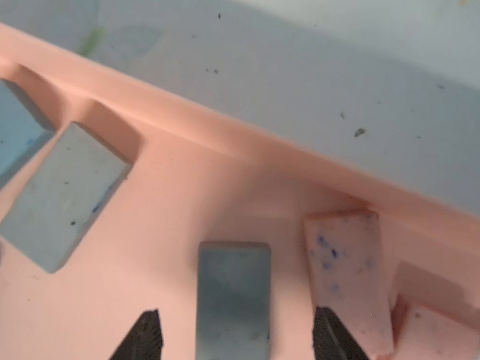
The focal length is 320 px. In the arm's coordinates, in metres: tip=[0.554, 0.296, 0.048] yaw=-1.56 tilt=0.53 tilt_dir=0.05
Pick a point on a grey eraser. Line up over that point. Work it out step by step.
Grey eraser: pixel (232, 290)
Going straight down, the gripper lands at: (230, 299)
Error right in the image ~ 0.001 m
Error up in the image ~ 0.003 m
Image right, in the arm's axes = (cos(yaw), sin(yaw)) = (cos(-1.56), sin(-1.56)) = (0.011, -1.000)
Image up, in the arm's axes = (-sin(yaw), cos(yaw)) = (1.000, 0.011)
Move = error right * image right + error up * image up = 0.001 * (0.011, -1.000) + 0.003 * (1.000, 0.011) = (0.003, -0.001) m
New position = tip + move = (0.554, 0.296) + (0.003, -0.001) = (0.557, 0.295) m
Length of the move = sqrt(0.003**2 + (-0.001)**2) = 0.003 m
Lined up before the move (within 0.02 m)? 0.003 < 0.02, so yes
